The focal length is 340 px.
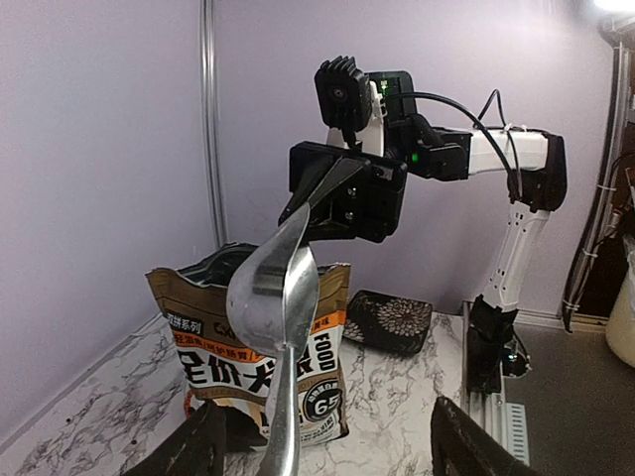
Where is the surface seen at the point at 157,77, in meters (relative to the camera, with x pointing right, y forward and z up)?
(-0.400, 0.669, 0.400)

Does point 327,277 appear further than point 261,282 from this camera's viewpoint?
Yes

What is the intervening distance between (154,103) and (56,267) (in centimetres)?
43.4

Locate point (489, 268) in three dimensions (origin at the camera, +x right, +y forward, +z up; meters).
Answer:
(0.416, 0.771, -0.059)

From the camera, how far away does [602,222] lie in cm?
58.9

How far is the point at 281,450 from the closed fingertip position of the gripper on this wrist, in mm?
23

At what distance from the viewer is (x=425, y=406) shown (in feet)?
1.730

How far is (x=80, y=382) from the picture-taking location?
1.742 ft

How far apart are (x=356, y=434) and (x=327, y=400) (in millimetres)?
159

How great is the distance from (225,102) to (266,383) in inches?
30.42

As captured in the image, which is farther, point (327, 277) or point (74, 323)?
point (74, 323)

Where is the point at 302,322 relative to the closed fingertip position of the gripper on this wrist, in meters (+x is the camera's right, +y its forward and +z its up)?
(-0.012, 0.067, 0.015)

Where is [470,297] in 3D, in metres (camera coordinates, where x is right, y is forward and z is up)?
(0.387, 0.819, -0.140)

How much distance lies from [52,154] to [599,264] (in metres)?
1.210

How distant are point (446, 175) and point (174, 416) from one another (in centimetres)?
56.7

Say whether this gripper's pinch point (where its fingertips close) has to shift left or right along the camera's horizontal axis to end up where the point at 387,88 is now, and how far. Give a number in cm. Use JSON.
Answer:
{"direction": "right", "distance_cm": 6.1}

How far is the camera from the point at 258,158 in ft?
2.882

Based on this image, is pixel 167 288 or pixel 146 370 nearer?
pixel 167 288

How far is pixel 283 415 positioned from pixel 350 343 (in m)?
0.605

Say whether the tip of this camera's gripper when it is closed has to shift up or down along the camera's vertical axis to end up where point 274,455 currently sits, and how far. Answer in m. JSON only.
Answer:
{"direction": "down", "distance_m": 0.018}

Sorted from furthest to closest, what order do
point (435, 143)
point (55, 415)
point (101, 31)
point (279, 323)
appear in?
point (101, 31)
point (55, 415)
point (435, 143)
point (279, 323)

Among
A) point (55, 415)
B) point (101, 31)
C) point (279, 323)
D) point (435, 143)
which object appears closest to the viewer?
point (279, 323)

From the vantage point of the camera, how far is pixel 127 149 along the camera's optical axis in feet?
2.101

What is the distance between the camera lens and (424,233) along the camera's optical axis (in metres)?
0.796

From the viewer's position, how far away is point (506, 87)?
23.46 inches

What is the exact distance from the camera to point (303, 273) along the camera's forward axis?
0.555 feet

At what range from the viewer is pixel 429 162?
331 mm
